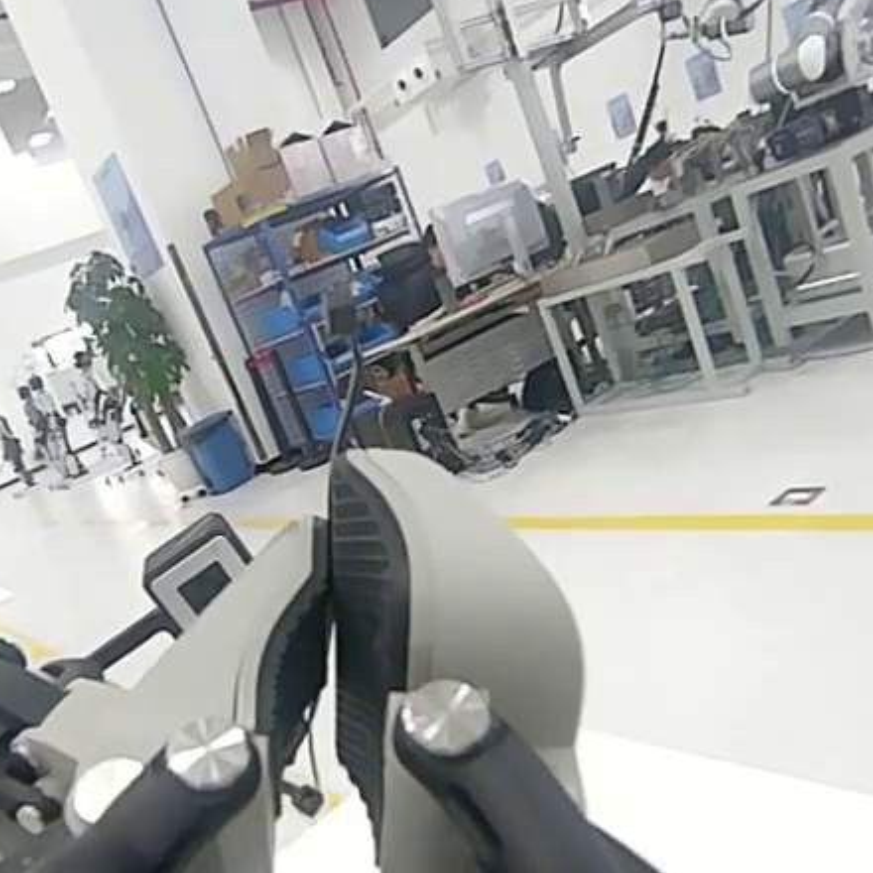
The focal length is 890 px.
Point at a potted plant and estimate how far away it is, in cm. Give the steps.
Position in the image: (118, 308)
Opposite edges: (87, 258), (182, 428)
Size in pixels = sqrt((182 - 87)^2 + (428 - 258)^2) = 195 px
Physical size ≈ 117.5 cm
Depth = focal length * physical size / size in pixels = 890 * 117.5 / 195 = 536.3 cm
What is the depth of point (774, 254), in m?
3.809
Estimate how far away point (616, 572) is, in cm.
261.0
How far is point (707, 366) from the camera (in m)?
3.704
